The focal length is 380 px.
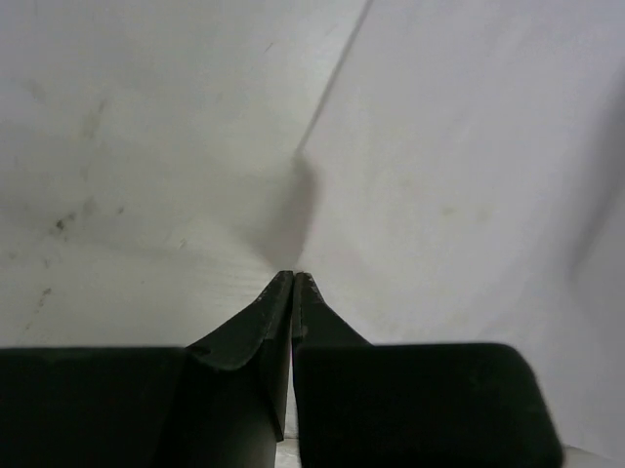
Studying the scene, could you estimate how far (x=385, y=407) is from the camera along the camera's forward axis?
3.0cm

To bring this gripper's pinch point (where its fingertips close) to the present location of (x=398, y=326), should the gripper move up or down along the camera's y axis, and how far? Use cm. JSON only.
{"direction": "down", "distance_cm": 3.6}

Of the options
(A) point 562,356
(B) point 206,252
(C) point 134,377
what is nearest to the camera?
(C) point 134,377

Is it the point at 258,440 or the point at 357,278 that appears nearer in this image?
the point at 258,440

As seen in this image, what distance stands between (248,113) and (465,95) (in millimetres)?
113

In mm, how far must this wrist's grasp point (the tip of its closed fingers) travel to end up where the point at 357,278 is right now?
74

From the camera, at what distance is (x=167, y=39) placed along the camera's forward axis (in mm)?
159

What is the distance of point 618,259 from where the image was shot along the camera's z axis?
262 mm

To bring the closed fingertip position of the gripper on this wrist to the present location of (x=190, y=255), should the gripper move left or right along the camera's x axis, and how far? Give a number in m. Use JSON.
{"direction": "left", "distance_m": 0.052}

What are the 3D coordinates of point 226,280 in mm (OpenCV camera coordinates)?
(-41, 21, 197)

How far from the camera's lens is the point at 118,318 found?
0.623ft

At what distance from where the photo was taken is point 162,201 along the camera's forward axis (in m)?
0.178

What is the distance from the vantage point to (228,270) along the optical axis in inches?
7.72

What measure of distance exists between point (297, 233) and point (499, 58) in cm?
13.9

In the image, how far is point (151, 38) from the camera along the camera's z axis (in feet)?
0.518

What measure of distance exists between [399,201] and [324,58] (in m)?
0.083

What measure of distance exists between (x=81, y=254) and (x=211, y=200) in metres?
0.065

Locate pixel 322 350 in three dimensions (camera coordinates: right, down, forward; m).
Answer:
(0.002, 0.010, 0.034)

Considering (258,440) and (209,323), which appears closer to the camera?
(258,440)

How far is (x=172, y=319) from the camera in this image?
197mm

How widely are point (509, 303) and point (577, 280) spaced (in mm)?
55

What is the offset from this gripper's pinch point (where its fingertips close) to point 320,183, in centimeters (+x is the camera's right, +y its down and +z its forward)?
(1.3, -4.5, 4.4)

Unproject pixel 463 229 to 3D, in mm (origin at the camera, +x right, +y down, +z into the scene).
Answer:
(93, -6, 222)

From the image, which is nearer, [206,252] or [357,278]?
[206,252]

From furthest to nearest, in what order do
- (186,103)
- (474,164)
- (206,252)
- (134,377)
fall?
(474,164)
(206,252)
(186,103)
(134,377)

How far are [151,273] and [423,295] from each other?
0.506 ft

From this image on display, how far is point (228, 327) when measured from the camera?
0.091m
